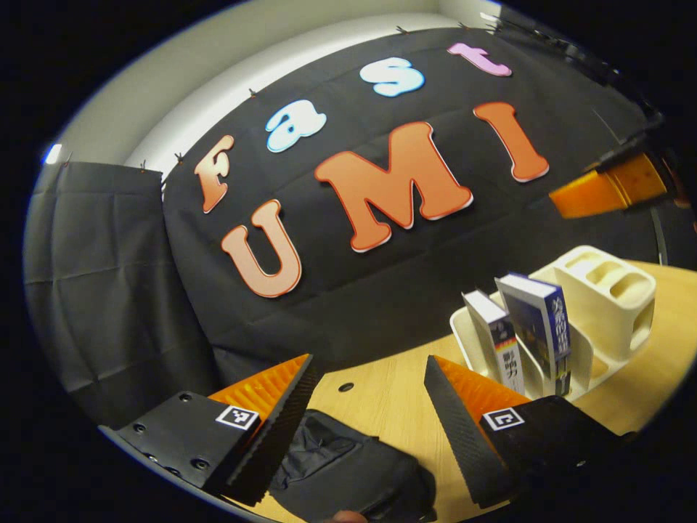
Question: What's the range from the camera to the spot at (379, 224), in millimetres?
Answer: about 669 mm

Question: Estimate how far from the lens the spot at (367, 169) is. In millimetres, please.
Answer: about 643 mm

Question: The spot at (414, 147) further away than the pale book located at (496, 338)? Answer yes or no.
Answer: yes

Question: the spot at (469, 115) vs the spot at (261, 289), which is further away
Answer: the spot at (261, 289)

